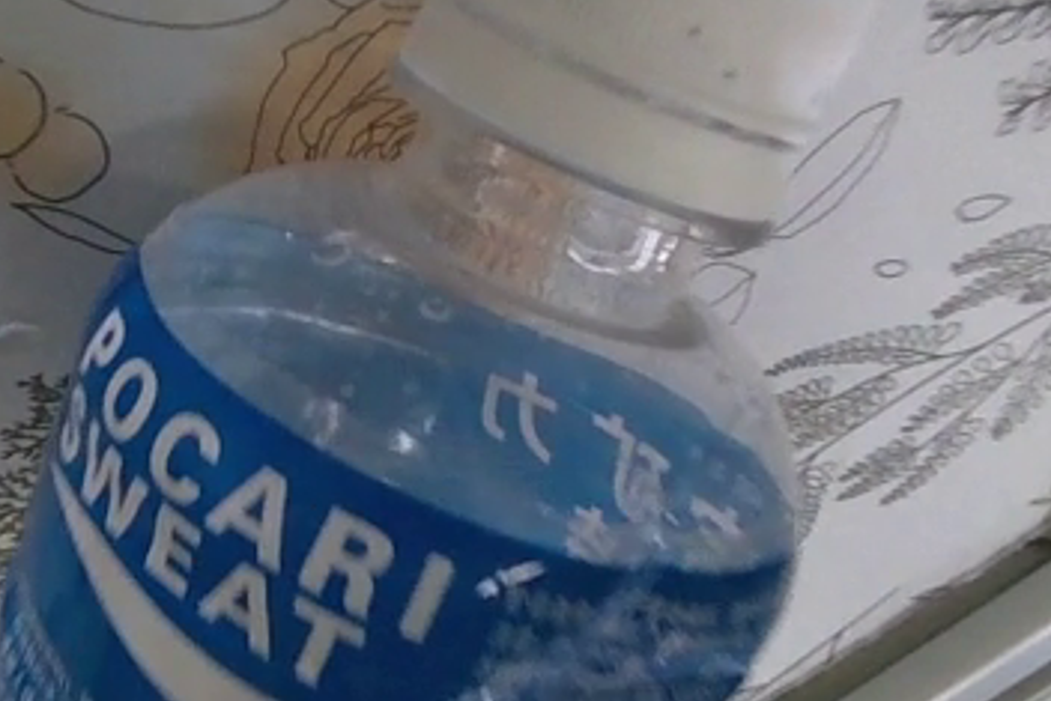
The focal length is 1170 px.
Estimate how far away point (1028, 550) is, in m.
0.186
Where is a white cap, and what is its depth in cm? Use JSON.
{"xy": [649, 10], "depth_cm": 7.5}
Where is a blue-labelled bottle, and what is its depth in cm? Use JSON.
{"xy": [404, 562], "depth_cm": 7.5}
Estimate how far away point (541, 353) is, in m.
0.085
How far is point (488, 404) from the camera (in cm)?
8.0
